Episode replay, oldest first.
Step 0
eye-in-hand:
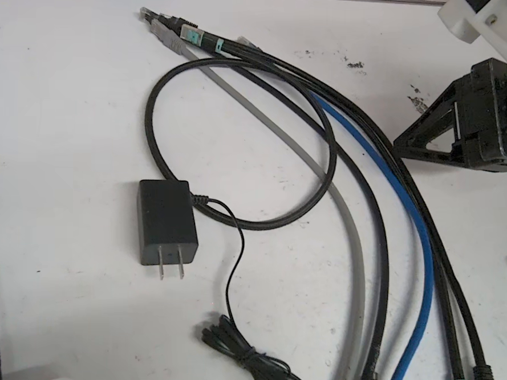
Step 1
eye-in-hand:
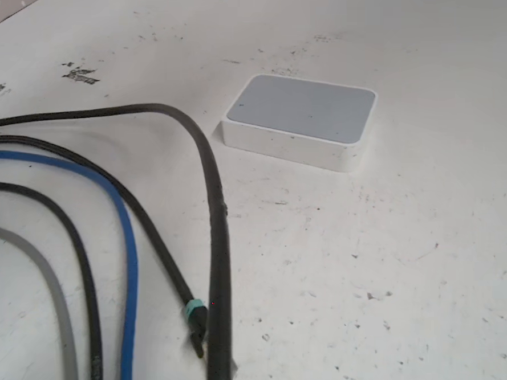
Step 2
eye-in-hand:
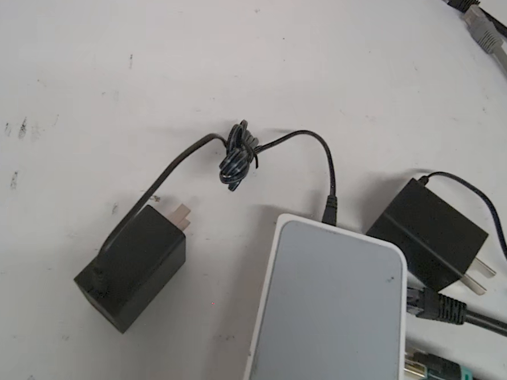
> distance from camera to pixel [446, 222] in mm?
about 223 millimeters
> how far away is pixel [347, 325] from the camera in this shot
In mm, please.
about 190 millimeters
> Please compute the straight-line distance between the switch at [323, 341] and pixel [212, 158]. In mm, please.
about 123 millimeters
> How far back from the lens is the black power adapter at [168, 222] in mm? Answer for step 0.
about 242 millimeters
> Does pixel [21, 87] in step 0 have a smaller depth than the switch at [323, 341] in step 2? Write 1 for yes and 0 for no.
0
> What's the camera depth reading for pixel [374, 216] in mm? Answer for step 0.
about 343 millimeters
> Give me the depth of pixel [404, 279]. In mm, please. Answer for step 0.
about 313 millimeters
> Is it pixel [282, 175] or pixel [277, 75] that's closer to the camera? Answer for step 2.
pixel [282, 175]
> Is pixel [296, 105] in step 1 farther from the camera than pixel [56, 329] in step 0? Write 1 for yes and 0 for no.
1
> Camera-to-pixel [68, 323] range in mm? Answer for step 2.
about 182 millimeters
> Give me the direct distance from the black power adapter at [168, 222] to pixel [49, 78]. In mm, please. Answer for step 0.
about 178 millimeters
